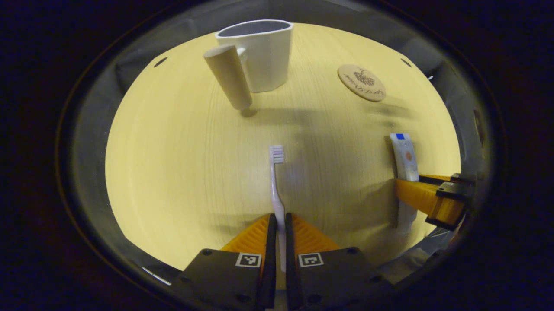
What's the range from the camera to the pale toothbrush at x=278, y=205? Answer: 13.5 centimeters
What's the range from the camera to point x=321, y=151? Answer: 14.9 centimeters
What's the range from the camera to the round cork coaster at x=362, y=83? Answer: 16.1 centimeters
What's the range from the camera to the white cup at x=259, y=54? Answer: 9.3 centimeters
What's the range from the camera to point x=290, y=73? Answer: 16.9 centimeters
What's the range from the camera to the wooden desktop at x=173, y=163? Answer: 14.9 centimeters
